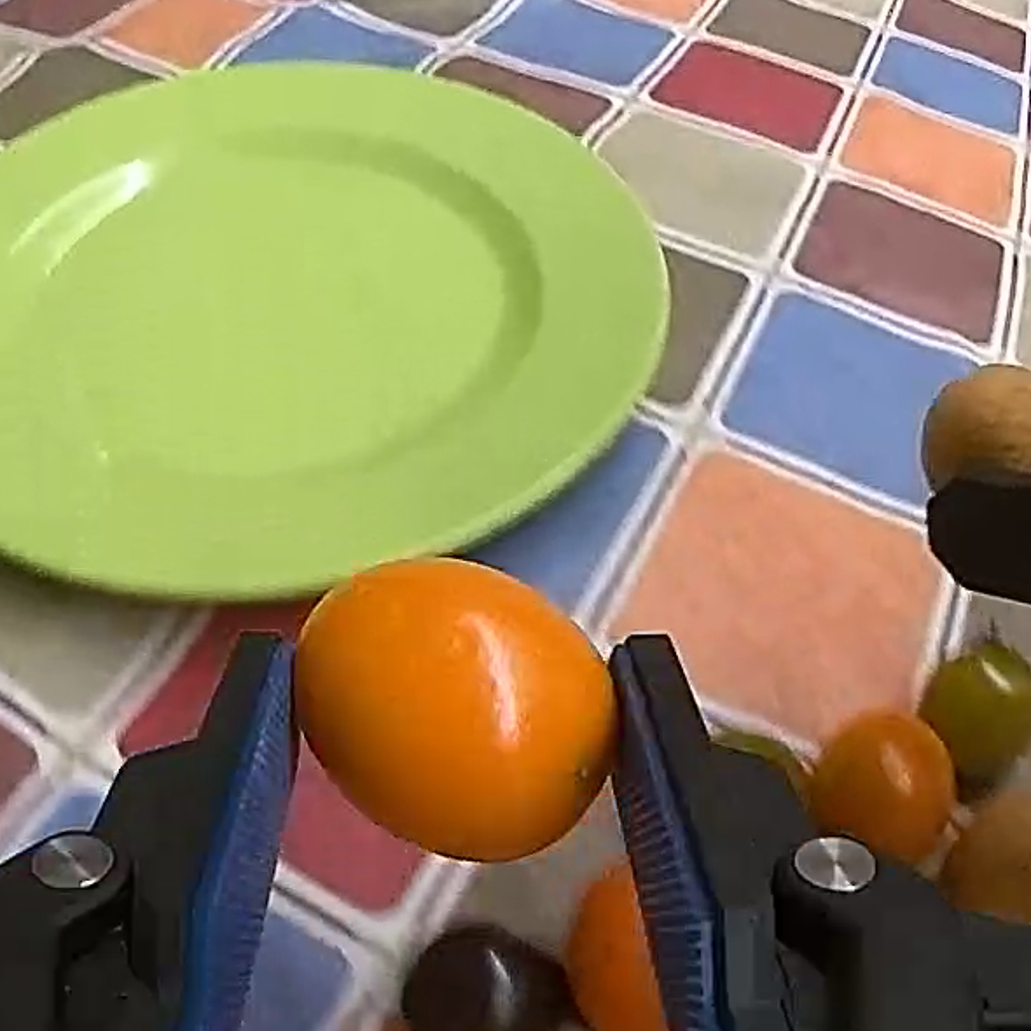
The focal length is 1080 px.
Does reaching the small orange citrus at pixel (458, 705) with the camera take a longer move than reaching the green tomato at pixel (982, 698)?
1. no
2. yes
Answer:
1
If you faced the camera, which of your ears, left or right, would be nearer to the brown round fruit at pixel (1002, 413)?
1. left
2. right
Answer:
1
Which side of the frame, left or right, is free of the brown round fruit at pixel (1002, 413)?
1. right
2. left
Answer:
2
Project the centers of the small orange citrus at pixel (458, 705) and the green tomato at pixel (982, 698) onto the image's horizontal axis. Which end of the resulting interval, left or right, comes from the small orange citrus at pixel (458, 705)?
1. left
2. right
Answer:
1
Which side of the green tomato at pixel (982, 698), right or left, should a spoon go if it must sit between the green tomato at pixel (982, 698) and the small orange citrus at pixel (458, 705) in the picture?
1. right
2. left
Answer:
2
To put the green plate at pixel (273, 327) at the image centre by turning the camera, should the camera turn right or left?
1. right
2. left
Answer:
2
